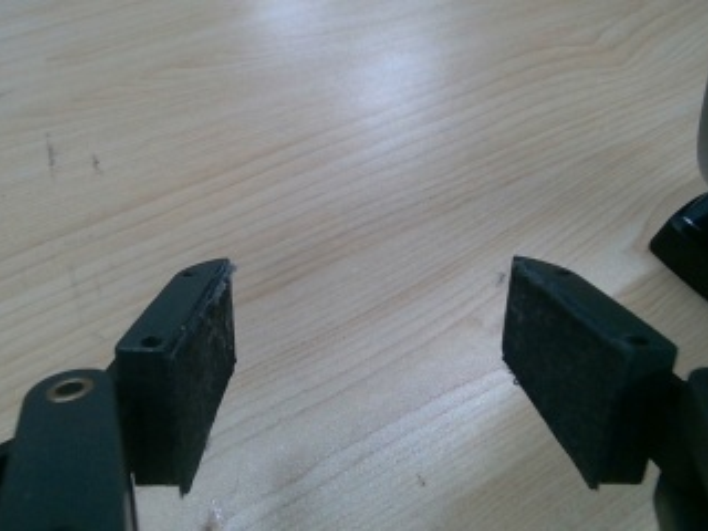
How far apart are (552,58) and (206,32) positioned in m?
0.215

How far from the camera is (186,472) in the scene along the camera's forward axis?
73 millimetres

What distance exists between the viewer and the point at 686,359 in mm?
172

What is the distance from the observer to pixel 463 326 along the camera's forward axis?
0.590 feet

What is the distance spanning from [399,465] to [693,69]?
0.274 m

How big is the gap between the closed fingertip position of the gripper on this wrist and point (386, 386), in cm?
6.3

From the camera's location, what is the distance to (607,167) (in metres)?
0.230

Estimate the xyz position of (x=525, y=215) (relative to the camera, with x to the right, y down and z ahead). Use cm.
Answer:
(7.4, -2.2, 21.3)

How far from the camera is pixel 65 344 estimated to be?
0.569 ft

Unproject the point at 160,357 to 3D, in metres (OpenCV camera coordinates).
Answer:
(-0.028, 0.013, 0.067)

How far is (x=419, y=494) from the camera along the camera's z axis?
0.478ft

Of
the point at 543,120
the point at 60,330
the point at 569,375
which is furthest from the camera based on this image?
the point at 543,120

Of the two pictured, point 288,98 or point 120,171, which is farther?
point 288,98

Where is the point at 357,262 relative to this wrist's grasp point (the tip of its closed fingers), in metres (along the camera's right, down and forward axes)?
(-0.001, -0.009, 0.083)

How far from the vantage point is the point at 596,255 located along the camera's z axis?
0.654ft

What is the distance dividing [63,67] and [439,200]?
24.9 centimetres

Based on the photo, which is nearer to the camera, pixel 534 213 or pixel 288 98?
pixel 534 213

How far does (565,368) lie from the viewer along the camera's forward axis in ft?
0.275

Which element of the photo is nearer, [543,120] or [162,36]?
[543,120]

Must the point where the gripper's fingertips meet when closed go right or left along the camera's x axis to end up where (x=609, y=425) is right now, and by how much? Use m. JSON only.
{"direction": "right", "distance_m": 0.036}

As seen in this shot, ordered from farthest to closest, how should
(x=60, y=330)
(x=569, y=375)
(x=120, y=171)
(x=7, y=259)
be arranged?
(x=120, y=171) → (x=7, y=259) → (x=60, y=330) → (x=569, y=375)

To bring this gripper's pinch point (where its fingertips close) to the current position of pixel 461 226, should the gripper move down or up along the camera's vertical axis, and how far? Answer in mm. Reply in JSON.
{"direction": "up", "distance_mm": 24}

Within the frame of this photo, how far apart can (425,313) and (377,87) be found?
146 mm

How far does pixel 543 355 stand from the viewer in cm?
9.1

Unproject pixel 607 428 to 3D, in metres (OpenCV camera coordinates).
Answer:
(0.038, 0.024, 0.074)

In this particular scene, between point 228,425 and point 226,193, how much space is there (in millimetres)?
109

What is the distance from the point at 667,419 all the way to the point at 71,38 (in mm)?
374
